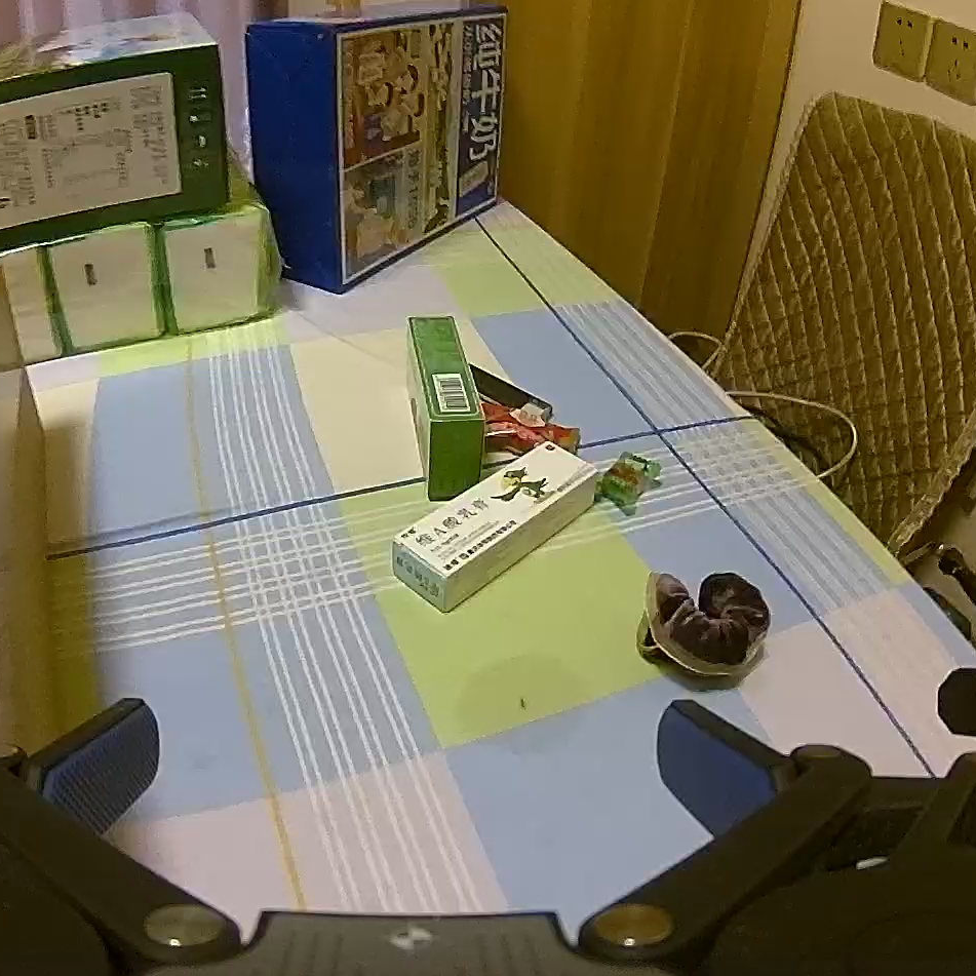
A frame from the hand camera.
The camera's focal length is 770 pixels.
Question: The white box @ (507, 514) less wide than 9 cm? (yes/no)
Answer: yes

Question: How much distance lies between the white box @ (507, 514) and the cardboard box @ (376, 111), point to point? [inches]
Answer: 14.4 in

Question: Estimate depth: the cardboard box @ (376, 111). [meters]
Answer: 0.551 m

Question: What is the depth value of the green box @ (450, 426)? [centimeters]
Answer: 41.0 cm

